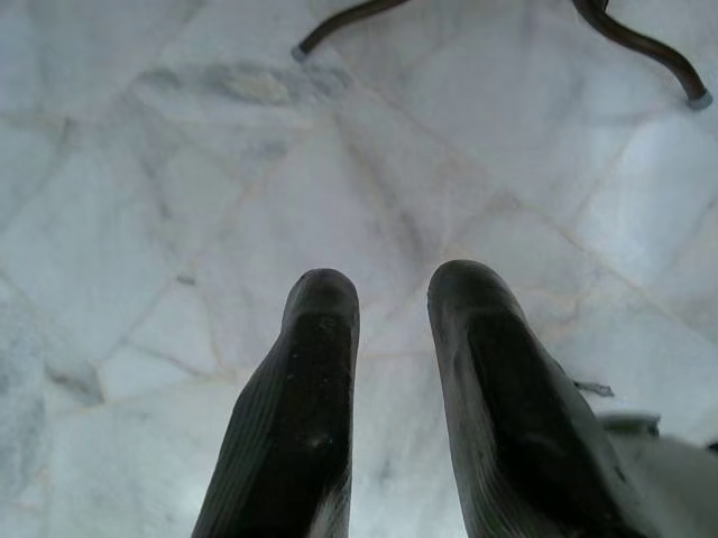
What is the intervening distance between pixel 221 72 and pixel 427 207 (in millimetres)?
460

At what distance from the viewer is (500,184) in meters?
0.689

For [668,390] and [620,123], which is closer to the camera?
[668,390]

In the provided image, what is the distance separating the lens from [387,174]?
714 mm

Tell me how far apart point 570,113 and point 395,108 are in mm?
271

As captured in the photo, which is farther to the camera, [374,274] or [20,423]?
[20,423]

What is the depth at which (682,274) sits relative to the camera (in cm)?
63.7

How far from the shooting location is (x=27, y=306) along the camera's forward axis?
0.813 metres

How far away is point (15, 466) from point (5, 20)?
33.11 inches

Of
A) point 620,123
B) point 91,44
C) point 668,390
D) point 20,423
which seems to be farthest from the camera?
point 91,44

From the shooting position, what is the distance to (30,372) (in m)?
0.779

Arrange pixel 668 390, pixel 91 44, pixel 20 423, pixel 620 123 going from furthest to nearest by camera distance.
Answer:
1. pixel 91 44
2. pixel 20 423
3. pixel 620 123
4. pixel 668 390

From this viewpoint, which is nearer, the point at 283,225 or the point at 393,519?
the point at 393,519

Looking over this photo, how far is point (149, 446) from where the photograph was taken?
0.720 meters

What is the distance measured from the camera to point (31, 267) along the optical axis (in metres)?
0.830

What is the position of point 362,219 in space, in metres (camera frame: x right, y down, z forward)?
(0.000, -0.078, 0.708)

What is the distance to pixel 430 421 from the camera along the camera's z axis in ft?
2.138

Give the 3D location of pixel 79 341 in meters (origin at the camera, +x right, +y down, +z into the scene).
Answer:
(-0.491, 0.125, 0.778)

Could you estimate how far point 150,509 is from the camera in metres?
0.706

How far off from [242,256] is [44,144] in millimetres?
480

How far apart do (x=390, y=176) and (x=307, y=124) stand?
0.560 ft

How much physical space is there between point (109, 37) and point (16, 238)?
0.421 m

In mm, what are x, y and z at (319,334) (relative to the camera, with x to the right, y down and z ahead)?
(-7, 10, 70)
